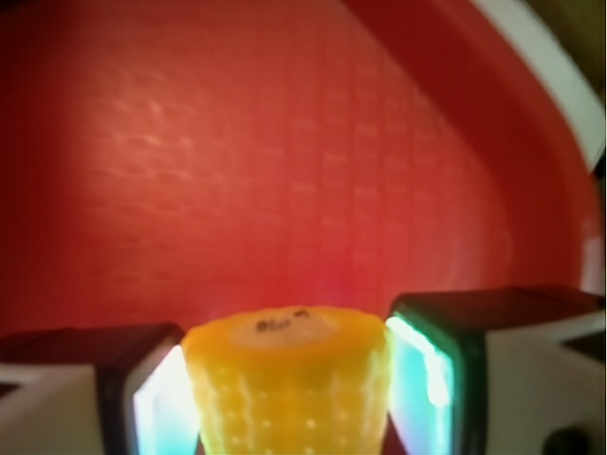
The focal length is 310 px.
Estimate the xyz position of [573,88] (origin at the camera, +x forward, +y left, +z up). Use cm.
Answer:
(9.4, -9.7, 4.9)

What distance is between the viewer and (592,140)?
9.4cm

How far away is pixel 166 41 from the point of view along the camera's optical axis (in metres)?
0.08

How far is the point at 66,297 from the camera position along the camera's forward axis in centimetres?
8.0

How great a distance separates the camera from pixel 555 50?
0.10 metres

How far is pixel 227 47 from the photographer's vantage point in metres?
0.09

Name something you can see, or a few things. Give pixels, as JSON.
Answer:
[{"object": "corn cob", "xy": [289, 379]}]

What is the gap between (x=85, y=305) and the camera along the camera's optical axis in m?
0.08

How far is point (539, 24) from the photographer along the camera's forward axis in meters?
0.09

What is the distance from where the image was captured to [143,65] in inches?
3.26

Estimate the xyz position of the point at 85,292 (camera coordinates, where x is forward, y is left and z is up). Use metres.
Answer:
(0.081, 0.054, -0.016)
